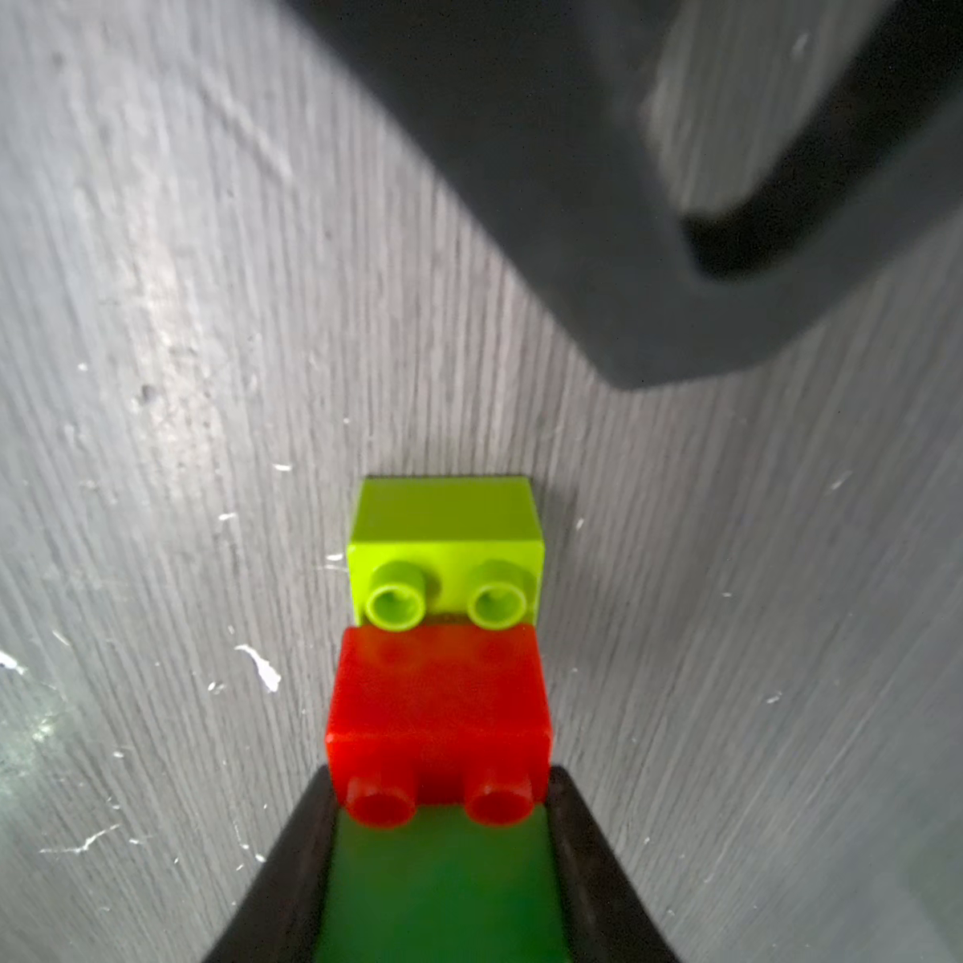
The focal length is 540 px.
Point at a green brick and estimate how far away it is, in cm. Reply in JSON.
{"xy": [444, 887], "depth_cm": 7.0}
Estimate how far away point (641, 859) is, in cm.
17.9
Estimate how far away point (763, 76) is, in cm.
7.1
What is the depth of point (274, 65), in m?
0.069
